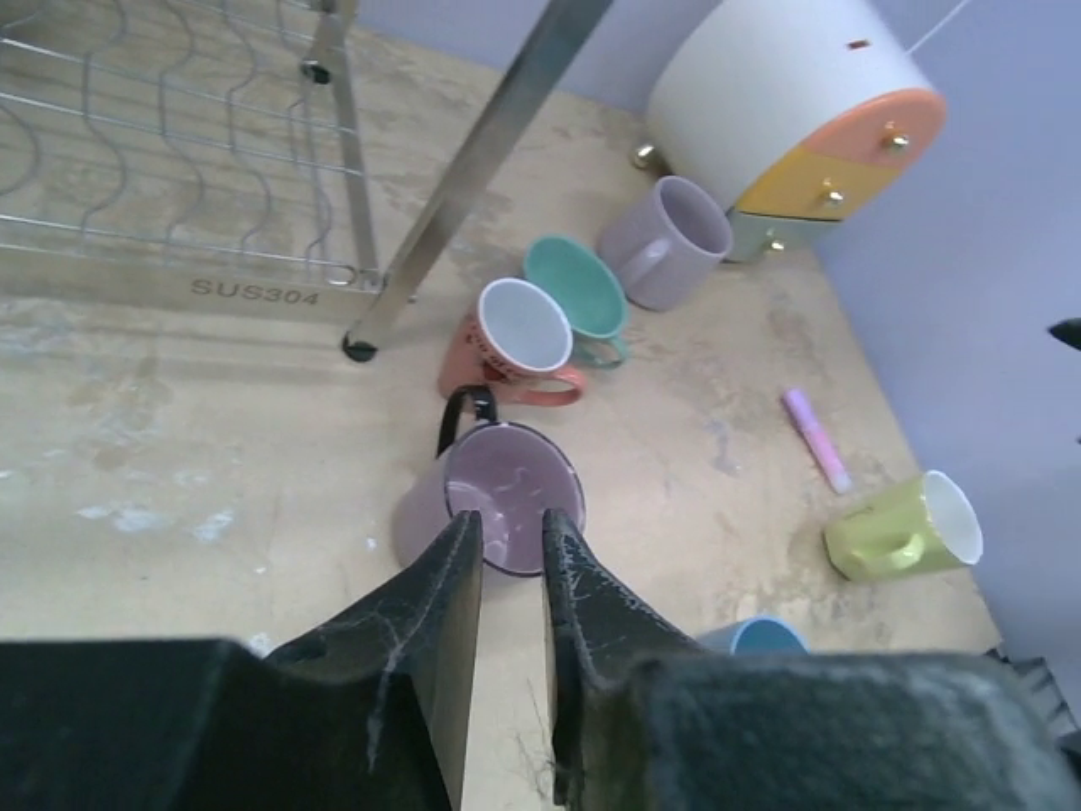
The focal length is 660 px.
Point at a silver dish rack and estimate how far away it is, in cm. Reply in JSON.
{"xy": [181, 156], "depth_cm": 43.8}
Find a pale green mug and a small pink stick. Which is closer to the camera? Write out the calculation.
Pale green mug: pixel (918, 527), depth: about 54.2 cm
Small pink stick: pixel (794, 397), depth: about 68.9 cm
Compare the depths: 54.2 < 68.9
Answer: pale green mug
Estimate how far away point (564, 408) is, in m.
0.530
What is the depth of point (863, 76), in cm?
55.5
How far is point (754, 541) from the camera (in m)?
0.583
